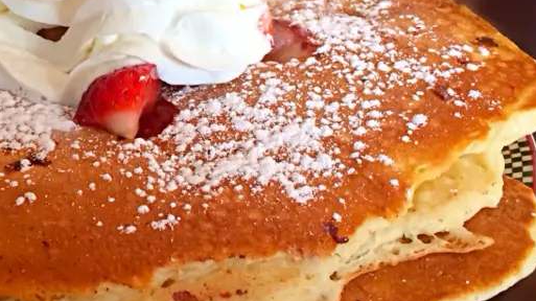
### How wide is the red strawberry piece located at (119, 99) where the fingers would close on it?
2.5 centimeters.

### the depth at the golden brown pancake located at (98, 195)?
30.9 centimeters.

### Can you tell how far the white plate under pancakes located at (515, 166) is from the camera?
36.4 centimeters.

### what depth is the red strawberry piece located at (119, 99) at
33.3 centimeters.

